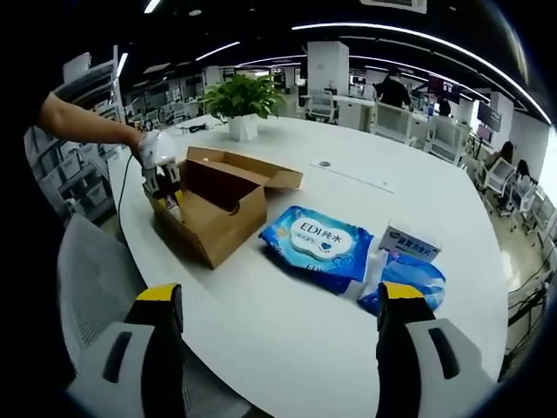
Prompt: In this photo, does the white table at 287,347 lie less than 9 cm from the point the shot was taken from? (yes/no)
Response: No

Prompt: Distance of the spot at pixel 199,258 from the lens, in centimetres? Number only.
Response: 31.9

Prompt: So how far away from us is the spot at pixel 332,112 in this picture, in centimetres? Number only.
Response: 288.3

Prompt: Which one is deeper in the image, the spot at pixel 373,128 or the spot at pixel 122,185?
Response: spot at pixel 373,128

Prompt: Of the spot at pixel 328,175 and the spot at pixel 338,100, which one is farther from the camera?
Response: spot at pixel 338,100

Prompt: If you measured straight from the white table at 287,347 to the spot at pixel 332,112 with a ruler, what would you get, in centimetres? Number only.
Response: 340.6

Prompt: Compute the depth of the spot at pixel 185,179 in camera coordinates. In centimetres, please. Number only.
Response: 49.4

